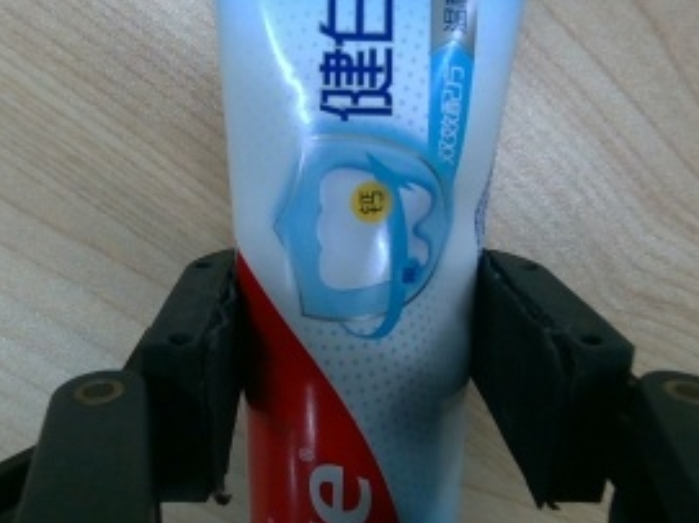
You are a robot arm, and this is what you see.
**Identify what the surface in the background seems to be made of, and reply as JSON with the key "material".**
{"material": "wood"}

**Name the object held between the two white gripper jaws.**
A toothpaste tube, but the jaws are black.

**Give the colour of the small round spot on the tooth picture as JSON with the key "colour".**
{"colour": "yellow"}

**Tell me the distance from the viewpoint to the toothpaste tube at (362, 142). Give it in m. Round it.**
0.07 meters

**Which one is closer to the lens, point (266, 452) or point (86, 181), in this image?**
point (266, 452)

